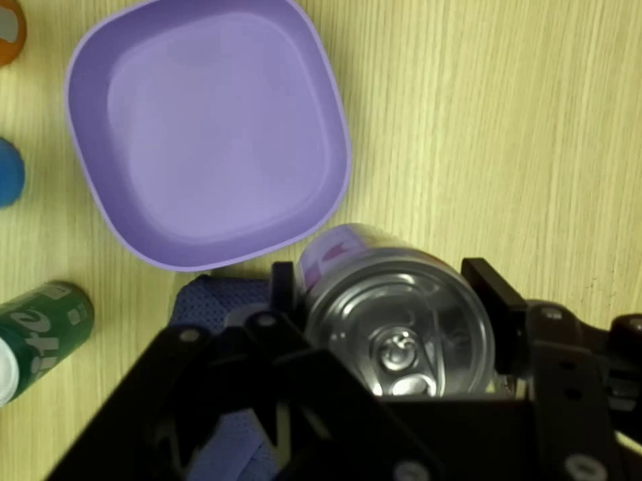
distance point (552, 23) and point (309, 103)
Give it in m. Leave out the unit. 0.176
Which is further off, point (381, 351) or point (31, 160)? point (31, 160)
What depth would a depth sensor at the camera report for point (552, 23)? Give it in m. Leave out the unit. 0.352
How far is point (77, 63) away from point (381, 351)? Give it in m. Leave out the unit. 0.296
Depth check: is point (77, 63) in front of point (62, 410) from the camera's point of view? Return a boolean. true
